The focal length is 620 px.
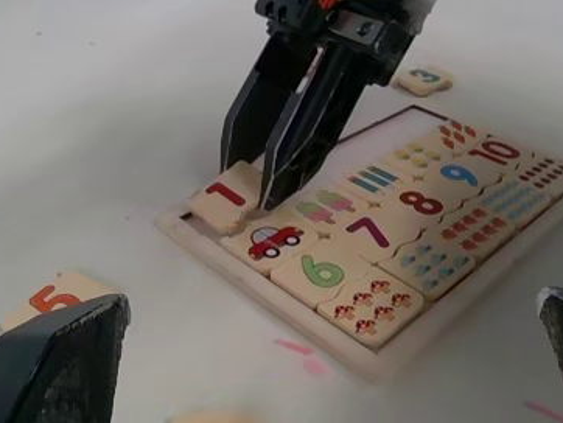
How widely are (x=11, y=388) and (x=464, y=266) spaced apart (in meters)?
0.23

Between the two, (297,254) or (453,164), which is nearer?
(297,254)

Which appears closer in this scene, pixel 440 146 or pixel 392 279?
pixel 392 279

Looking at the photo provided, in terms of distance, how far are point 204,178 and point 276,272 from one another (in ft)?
0.29

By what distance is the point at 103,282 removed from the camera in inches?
9.91

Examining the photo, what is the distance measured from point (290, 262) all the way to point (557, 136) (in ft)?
0.73

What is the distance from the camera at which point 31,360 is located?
0.226 feet

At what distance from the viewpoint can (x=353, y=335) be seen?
0.748 ft

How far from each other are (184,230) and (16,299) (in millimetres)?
77

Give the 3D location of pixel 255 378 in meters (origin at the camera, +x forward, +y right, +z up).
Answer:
(0.211, -0.009, -0.058)

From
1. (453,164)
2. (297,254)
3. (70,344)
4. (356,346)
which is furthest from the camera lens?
(453,164)

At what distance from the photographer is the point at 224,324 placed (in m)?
0.23

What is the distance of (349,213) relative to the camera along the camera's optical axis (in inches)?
11.63

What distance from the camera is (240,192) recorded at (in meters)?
0.28

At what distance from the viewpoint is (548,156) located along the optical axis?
0.35 metres

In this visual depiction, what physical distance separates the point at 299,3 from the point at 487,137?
17.3 cm

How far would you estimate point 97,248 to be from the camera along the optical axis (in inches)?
10.64

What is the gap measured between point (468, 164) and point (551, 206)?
0.05m

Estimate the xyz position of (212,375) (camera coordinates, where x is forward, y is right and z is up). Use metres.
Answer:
(0.211, -0.024, -0.057)

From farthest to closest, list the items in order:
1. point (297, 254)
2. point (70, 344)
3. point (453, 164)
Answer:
point (453, 164) > point (297, 254) > point (70, 344)

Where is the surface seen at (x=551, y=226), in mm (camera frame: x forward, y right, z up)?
(296, 130, -7)

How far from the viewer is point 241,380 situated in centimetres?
21.0
